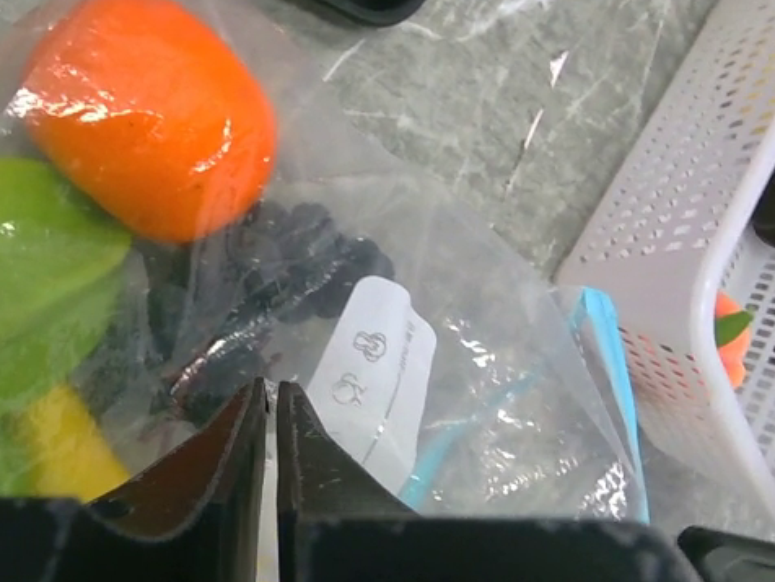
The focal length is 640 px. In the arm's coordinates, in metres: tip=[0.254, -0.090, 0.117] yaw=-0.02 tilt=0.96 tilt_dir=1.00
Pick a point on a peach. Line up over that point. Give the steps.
Peach: at (730, 330)
Where the gripper would land: (112, 339)
Offset right in the image ≈ 0.339 m
Offset up in the image ≈ -0.012 m
Image right, in the arm's axes = (cos(yaw), sin(yaw)) = (cos(-0.02), sin(-0.02)) = (1.000, -0.020)
Image up, in the arm's axes = (-sin(yaw), cos(yaw)) = (0.020, 1.000)
Move = offset right × image right + offset up × image up = 0.339 × (1.000, -0.020) + (-0.012) × (0.020, 1.000) = (0.339, -0.019) m
New position = tip + move = (0.254, -0.090) + (0.339, -0.019) = (0.593, -0.109) m
Length of the move = √(0.339² + (-0.019)²) = 0.340 m
Lined up already (within 0.02 m)? 0.340 ≥ 0.02, so no
